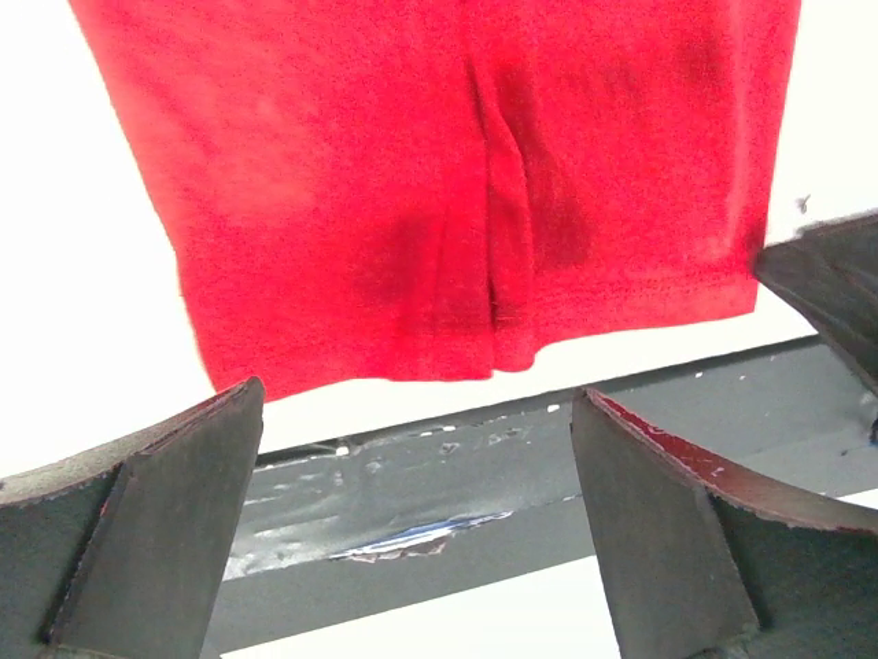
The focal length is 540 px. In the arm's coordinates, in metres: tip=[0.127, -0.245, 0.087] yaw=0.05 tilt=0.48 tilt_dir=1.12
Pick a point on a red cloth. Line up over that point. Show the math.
Red cloth: at (401, 188)
Going straight down, the gripper lands at: (379, 297)
Error right in the image ≈ 0.009 m
Error up in the image ≈ 0.043 m
Image right, in the arm's axes = (cos(yaw), sin(yaw)) = (cos(0.05), sin(0.05)) = (0.999, 0.050)
Image up, in the arm's axes = (-sin(yaw), cos(yaw)) = (-0.050, 0.999)
Move = error right × image right + error up × image up = 0.009 × (0.999, 0.050) + 0.043 × (-0.050, 0.999) = (0.007, 0.043) m
Target = tip + move = (0.127, -0.245) + (0.007, 0.043) = (0.134, -0.202) m
Distance to move = √(0.007² + 0.043²) = 0.044 m
Lined up already (within 0.02 m)? 0.044 ≥ 0.02, so no
